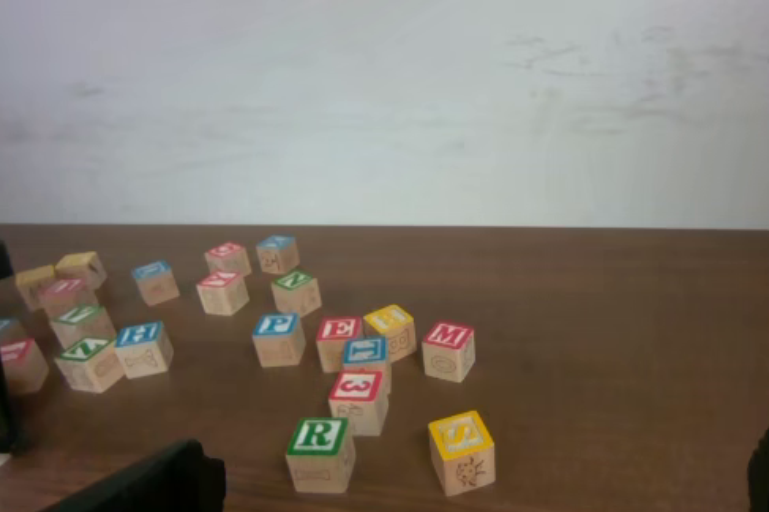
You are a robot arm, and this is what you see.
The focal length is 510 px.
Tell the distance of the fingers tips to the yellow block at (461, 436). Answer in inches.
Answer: 8.0 in
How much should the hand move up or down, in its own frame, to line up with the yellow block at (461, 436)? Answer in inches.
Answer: down 5.1 in
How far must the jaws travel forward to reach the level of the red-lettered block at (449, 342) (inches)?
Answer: 9.9 in
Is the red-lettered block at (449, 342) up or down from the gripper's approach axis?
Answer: down
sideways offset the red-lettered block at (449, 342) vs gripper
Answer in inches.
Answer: left 0.4 in
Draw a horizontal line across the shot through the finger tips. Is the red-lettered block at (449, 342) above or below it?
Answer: above
